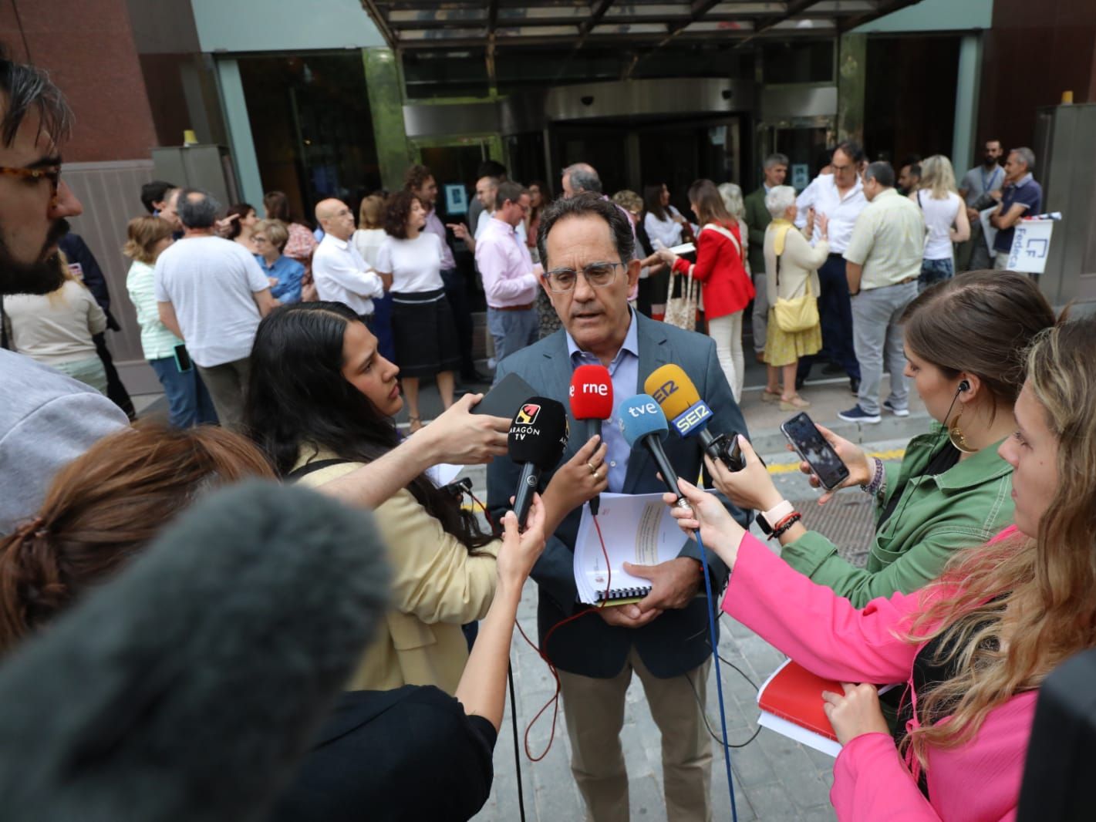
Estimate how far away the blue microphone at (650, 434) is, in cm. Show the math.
Edges: (636, 395), (678, 499)
Physical span across the line of sight ≈ 29.4 cm
Apparent span = √((678 - 636)² + (499 - 395)²) = 112 px
Focal length ≈ 710 px
Distance from the camera = focal length × physical span / apparent span = 710 × 29.4 / 112 = 186.4 cm
